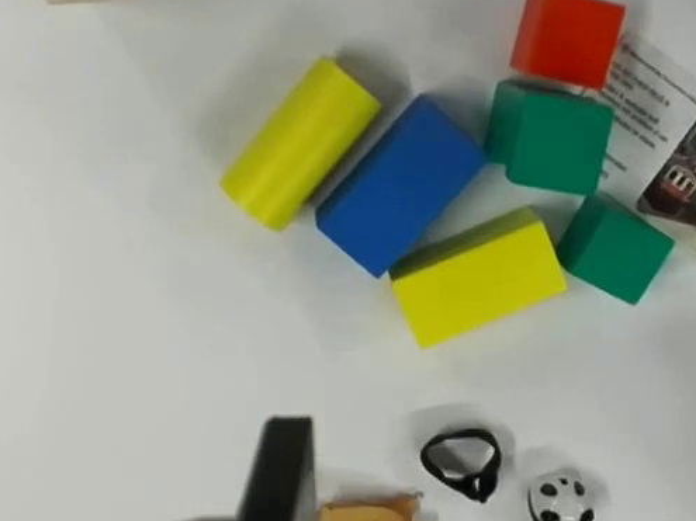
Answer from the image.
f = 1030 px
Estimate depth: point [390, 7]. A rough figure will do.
About 38 centimeters.
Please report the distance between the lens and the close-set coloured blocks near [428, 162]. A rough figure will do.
About 36 centimeters.
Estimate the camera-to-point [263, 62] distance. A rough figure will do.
About 38 centimeters.
